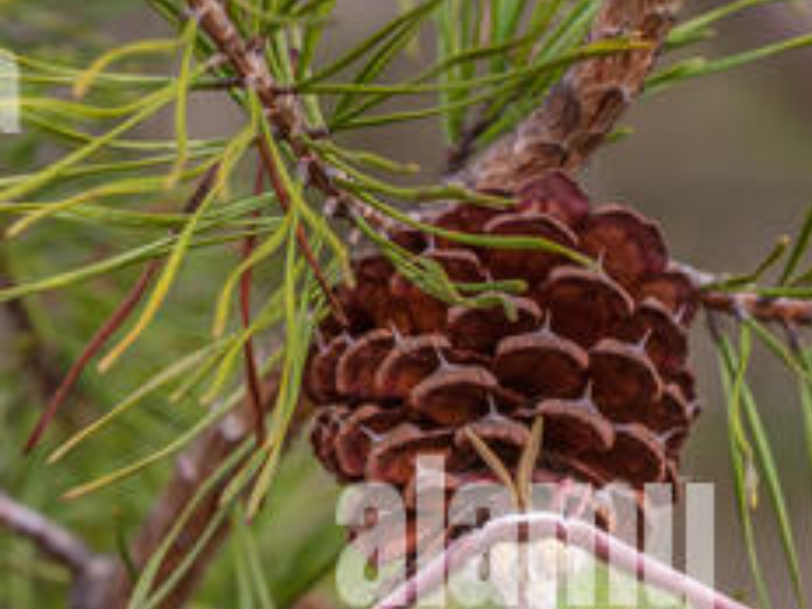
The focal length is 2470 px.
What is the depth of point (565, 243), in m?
0.33
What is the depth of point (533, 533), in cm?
32.5
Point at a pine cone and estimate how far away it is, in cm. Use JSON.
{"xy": [512, 351], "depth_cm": 33.0}
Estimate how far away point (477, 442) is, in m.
0.32
